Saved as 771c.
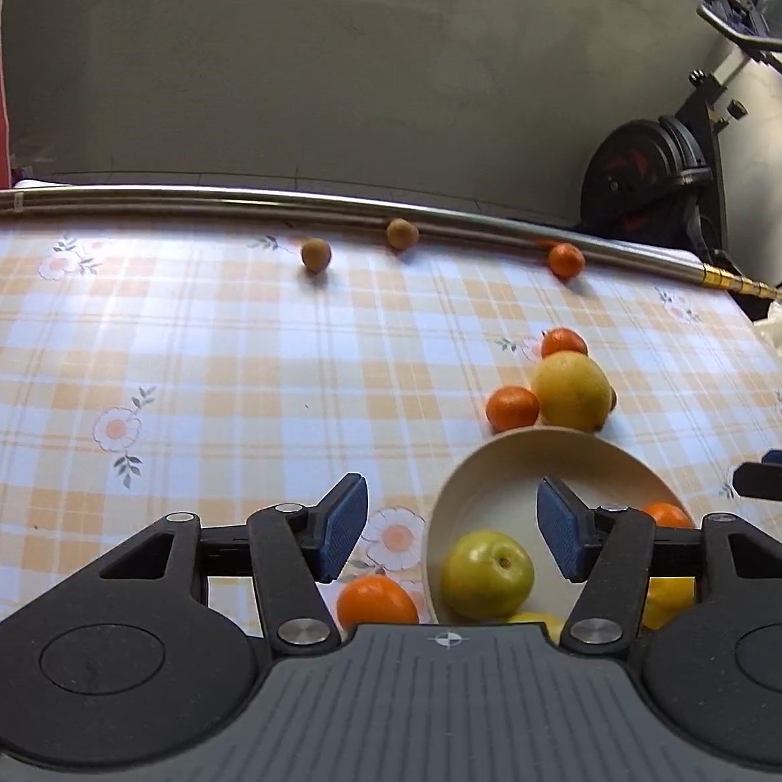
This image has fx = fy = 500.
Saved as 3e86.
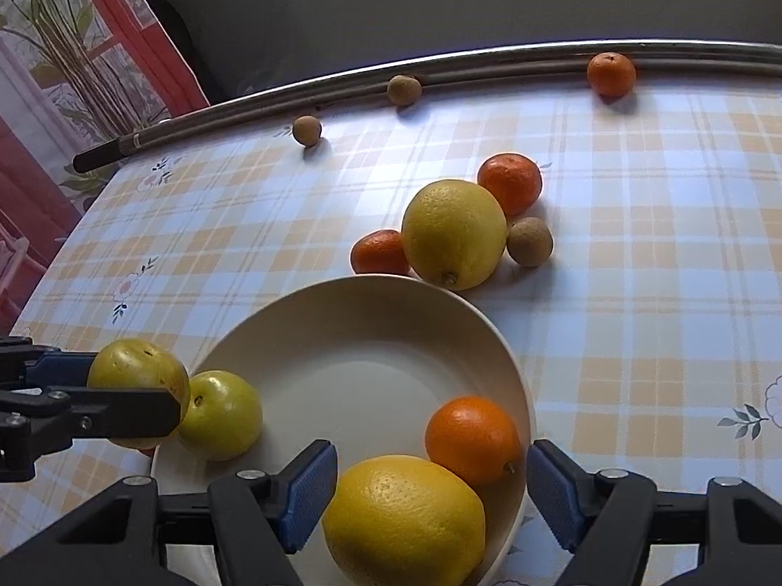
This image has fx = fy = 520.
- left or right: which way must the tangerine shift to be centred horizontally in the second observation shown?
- left
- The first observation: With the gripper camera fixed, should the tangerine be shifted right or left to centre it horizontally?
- left
